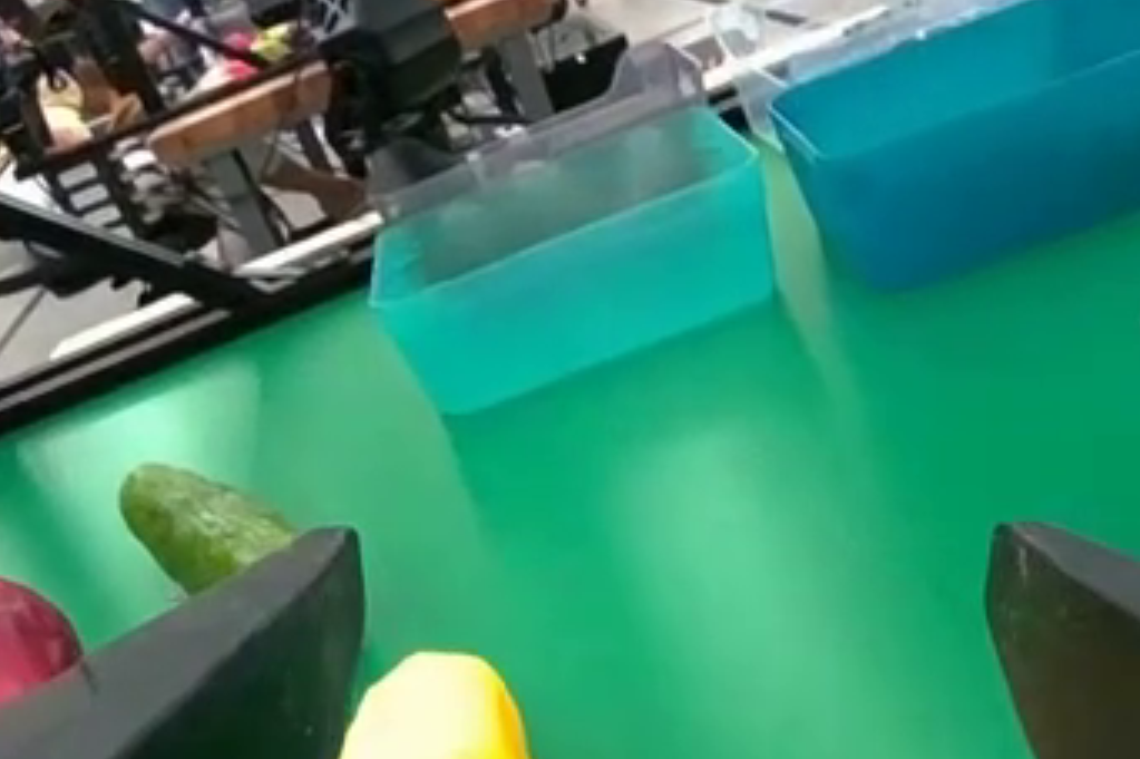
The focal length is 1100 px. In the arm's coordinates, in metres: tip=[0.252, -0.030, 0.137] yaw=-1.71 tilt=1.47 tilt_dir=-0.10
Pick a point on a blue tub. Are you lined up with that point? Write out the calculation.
Blue tub: at (1061, 115)
Spot straight below the gripper: below the picture
Gap right in the picture ≈ 0.179 m
Gap up in the picture ≈ 0.381 m
Picture right, in the arm's axes = (cos(yaw), sin(yaw)) = (cos(-1.71), sin(-1.71)) = (-0.139, -0.990)
Picture up, in the arm's axes = (-sin(yaw), cos(yaw)) = (0.990, -0.139)
Move = gap right * picture right + gap up * picture up = 0.179 * (-0.139, -0.990) + 0.381 * (0.990, -0.139) = (0.352, -0.230) m
New position = tip + move = (0.252, -0.030) + (0.352, -0.230) = (0.604, -0.260) m
Length of the move = sqrt(0.352^2 + (-0.230)^2) = 0.420 m
Lined up (within 0.02 m)? 0.420 >= 0.02, so no
